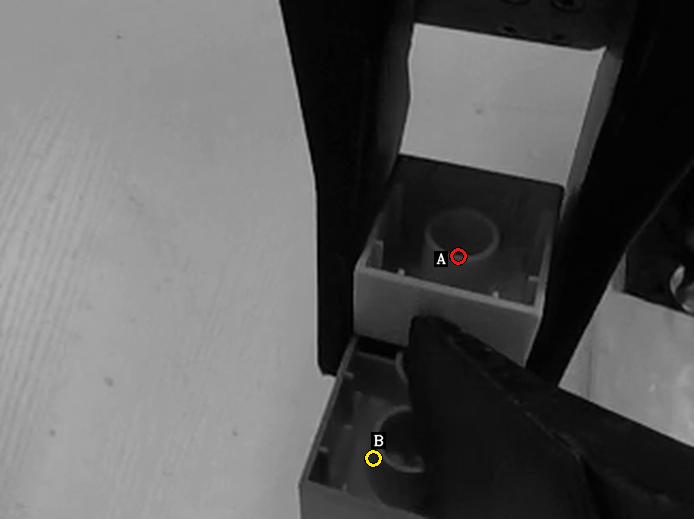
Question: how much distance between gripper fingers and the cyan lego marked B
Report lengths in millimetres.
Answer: 39 mm

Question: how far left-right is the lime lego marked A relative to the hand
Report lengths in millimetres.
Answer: right 48 mm

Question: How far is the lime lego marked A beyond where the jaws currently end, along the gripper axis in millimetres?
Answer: 10 mm

